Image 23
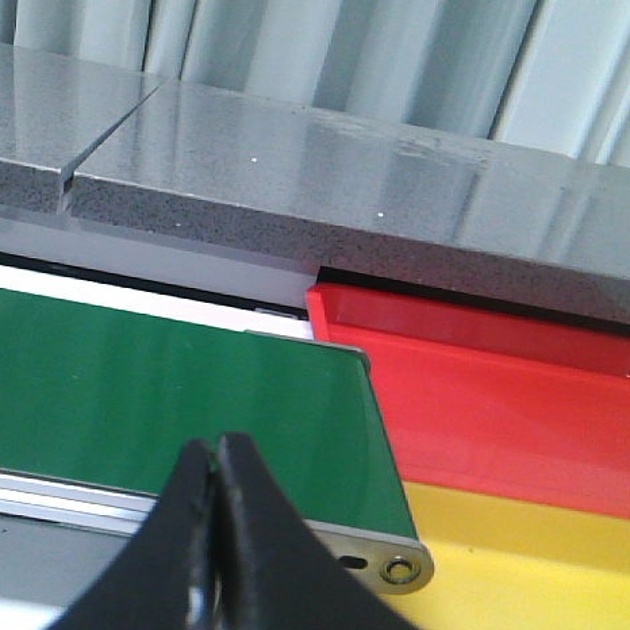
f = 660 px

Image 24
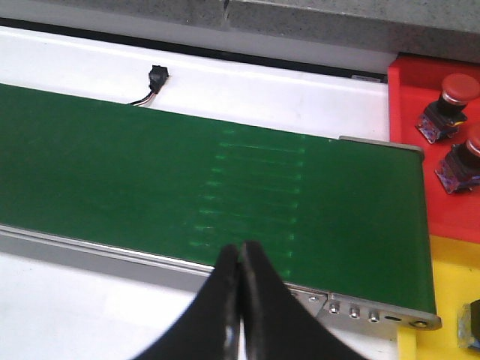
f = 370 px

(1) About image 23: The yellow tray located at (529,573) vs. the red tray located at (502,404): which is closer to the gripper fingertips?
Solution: yellow tray
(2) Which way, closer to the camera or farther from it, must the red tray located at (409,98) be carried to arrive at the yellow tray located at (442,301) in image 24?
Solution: closer
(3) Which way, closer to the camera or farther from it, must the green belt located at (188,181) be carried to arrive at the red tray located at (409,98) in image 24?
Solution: farther
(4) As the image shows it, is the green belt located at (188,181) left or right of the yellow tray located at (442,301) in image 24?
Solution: left
